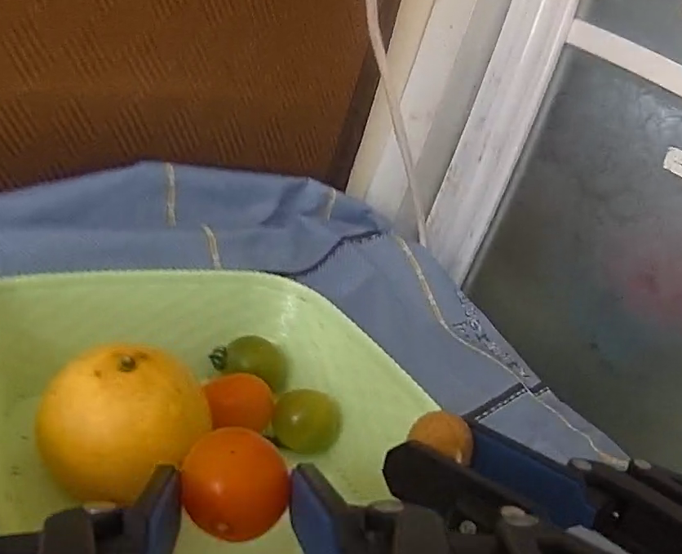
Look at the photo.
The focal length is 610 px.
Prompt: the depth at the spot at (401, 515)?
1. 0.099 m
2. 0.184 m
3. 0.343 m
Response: 1

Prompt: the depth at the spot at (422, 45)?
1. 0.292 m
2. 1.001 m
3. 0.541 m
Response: 3

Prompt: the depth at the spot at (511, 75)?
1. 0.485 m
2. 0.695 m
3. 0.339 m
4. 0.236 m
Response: 1

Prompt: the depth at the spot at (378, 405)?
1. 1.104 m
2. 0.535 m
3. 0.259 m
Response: 3

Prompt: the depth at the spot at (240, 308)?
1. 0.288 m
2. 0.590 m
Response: 1

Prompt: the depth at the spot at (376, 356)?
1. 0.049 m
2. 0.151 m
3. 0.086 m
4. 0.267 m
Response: 4

